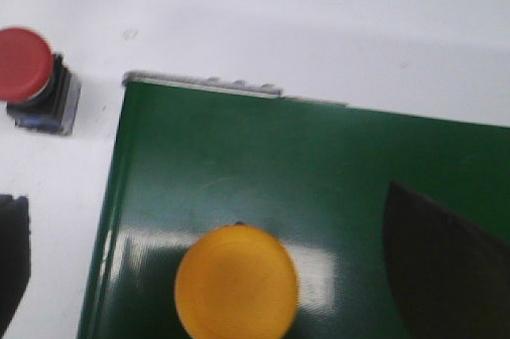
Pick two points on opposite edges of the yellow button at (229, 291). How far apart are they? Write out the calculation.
Actual size: about 4.1 cm
Edges: (174, 291), (297, 291)
Size in pixels = 297 - 174 = 123 px
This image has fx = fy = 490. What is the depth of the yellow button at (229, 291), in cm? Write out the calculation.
Depth = focal length * actual size / size in pixels = 490 * 4.1 / 123 = 16.3 cm
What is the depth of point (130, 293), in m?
0.219
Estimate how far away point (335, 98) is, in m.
0.311
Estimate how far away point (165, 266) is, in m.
0.223
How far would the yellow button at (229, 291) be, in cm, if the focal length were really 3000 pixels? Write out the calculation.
Depth = focal length * actual size / size in pixels = 3000 * 4.1 / 123 = 100.0 cm
